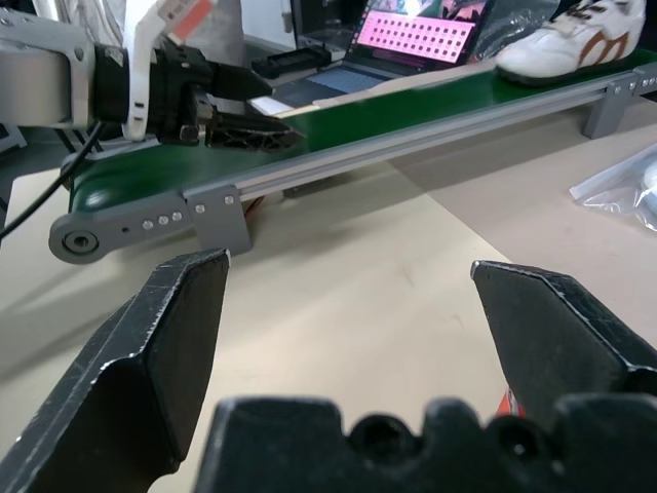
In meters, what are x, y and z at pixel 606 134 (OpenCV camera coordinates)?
(0.318, -0.125, 0.456)

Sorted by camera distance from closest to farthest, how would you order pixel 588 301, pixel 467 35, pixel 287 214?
pixel 588 301 < pixel 287 214 < pixel 467 35

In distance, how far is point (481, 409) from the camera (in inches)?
8.83

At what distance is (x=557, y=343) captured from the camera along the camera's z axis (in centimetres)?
7.2

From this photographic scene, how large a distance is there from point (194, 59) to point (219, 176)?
0.271 ft

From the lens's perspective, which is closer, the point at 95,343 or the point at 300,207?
the point at 95,343

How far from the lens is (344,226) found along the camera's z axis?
366 millimetres

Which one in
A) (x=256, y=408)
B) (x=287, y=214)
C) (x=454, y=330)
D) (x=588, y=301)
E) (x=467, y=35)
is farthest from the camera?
(x=467, y=35)

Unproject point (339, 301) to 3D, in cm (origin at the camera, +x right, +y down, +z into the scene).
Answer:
(1.0, 4.1, 29.9)

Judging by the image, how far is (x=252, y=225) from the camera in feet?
1.218

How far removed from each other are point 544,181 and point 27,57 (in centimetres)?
42.0

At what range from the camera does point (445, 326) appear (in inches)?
10.71

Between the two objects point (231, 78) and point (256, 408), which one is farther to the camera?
point (231, 78)

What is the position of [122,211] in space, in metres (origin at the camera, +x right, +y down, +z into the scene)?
(-0.140, -0.023, 0.280)

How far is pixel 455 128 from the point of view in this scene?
369 millimetres

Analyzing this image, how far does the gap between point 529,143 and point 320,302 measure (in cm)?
32.3

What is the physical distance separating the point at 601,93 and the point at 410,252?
0.295 metres

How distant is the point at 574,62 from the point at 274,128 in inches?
13.09

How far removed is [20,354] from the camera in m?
0.289

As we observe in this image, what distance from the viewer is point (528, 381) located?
3.21 inches

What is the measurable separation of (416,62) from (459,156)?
48.5cm

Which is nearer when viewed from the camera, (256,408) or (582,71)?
(256,408)

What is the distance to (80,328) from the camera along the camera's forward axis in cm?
30.5
